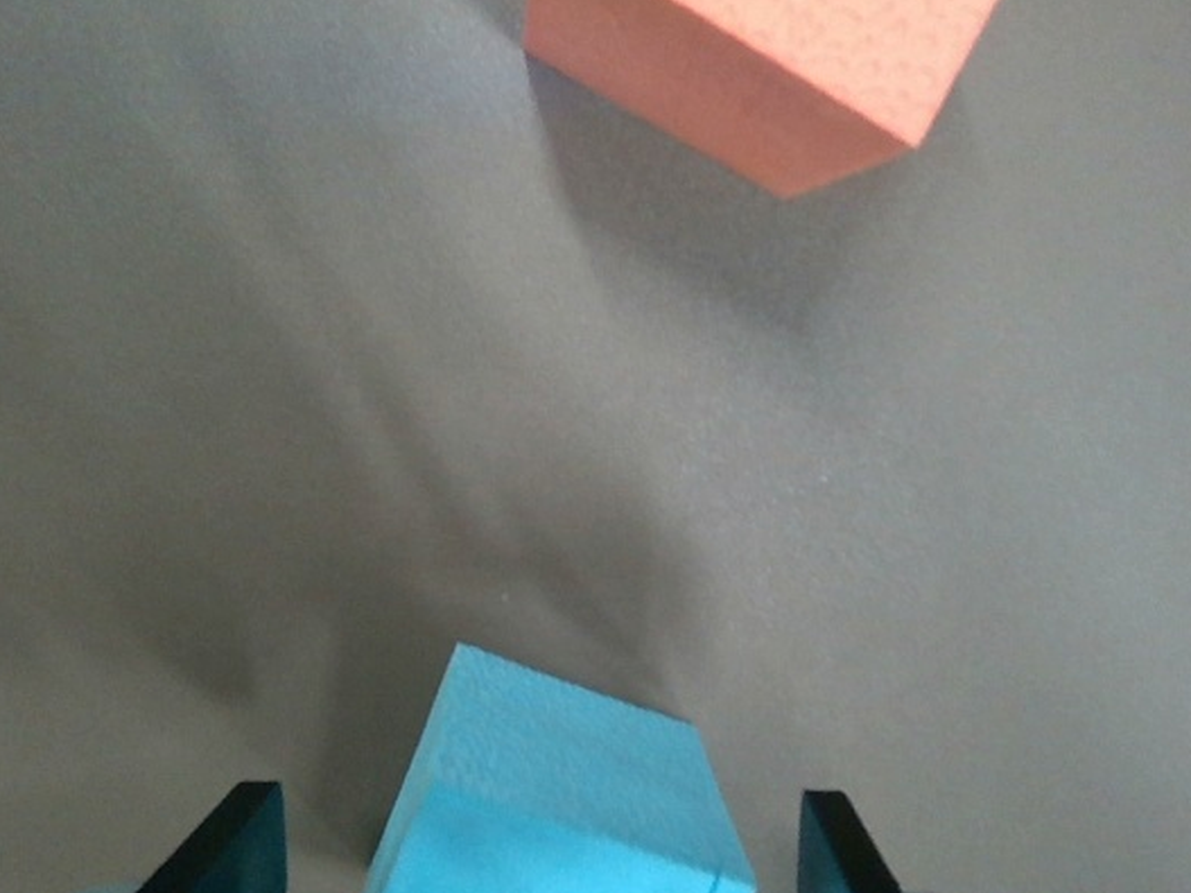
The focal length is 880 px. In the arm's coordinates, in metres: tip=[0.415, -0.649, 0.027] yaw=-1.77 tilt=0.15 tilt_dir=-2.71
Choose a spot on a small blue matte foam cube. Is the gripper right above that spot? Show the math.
Small blue matte foam cube: pixel (559, 887)
Going straight down, the gripper lands at: (544, 833)
Error right in the picture ≈ 0.001 m
Error up in the picture ≈ 0.010 m, after correcting for the viewing angle (in raw pixels, the point is below the landing spot)
Picture right, in the arm's axes = (cos(yaw), sin(yaw)) = (cos(-1.77), sin(-1.77)) = (-0.198, -0.980)
Picture up, in the arm's axes = (-sin(yaw), cos(yaw)) = (0.980, -0.198)
Move = error right × picture right + error up × picture up = 0.001 × (-0.198, -0.980) + 0.010 × (0.980, -0.198) = (0.010, -0.003) m
New position = tip + move = (0.415, -0.649) + (0.010, -0.003) = (0.425, -0.652) m
Length of the move = √(0.010² + (-0.003)²) = 0.010 m
Lined up (within 0.02 m)? 0.010 < 0.02, so yes
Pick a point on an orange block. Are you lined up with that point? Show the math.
Orange block: pixel (801, 64)
Going straight down, the gripper lands at: (544, 833)
Error right in the picture ≈ 0.037 m
Error up in the picture ≈ 0.126 m
Picture right, in the arm's axes = (cos(yaw), sin(yaw)) = (cos(-1.77), sin(-1.77)) = (-0.198, -0.980)
Picture up, in the arm's axes = (-sin(yaw), cos(yaw)) = (0.980, -0.198)
Move = error right × picture right + error up × picture up = 0.037 × (-0.198, -0.980) + 0.126 × (0.980, -0.198) = (0.116, -0.061) m
New position = tip + move = (0.415, -0.649) + (0.116, -0.061) = (0.531, -0.710) m
Length of the move = √(0.116² + (-0.061)²) = 0.131 m
Lined up (within 0.02 m)? 0.131 ≥ 0.02, so no
